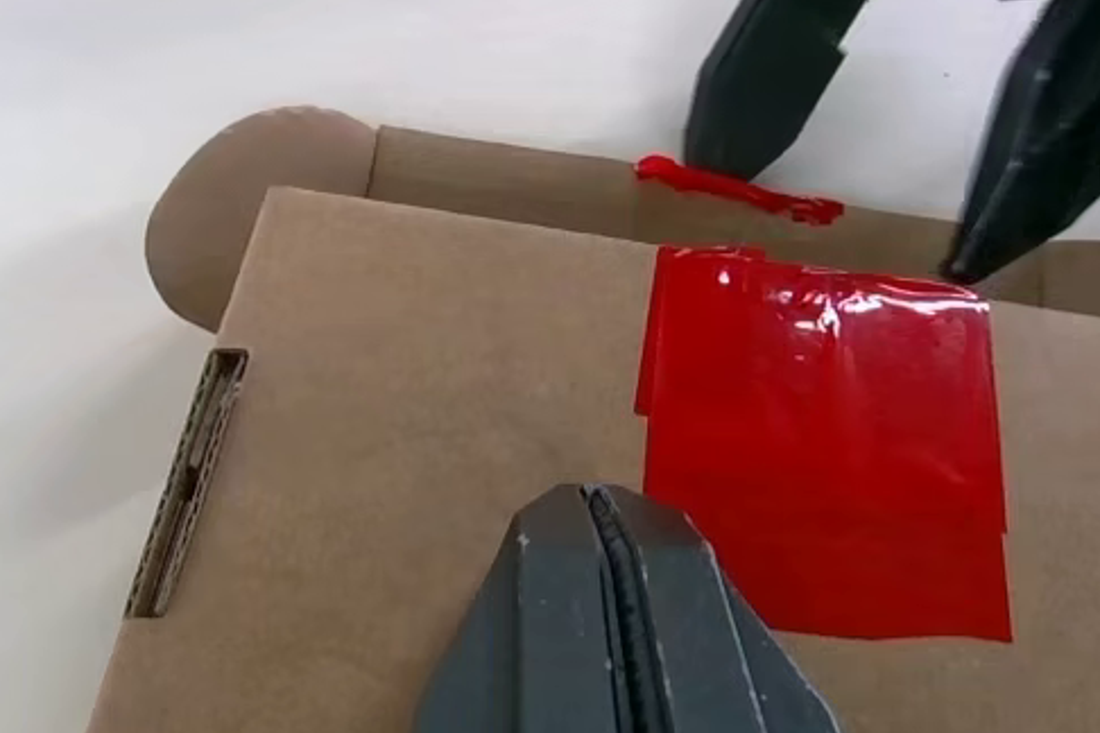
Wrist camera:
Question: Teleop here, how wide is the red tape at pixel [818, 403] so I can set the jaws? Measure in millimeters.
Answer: I'd say 42 mm.

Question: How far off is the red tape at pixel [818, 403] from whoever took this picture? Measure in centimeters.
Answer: 10.6 cm.

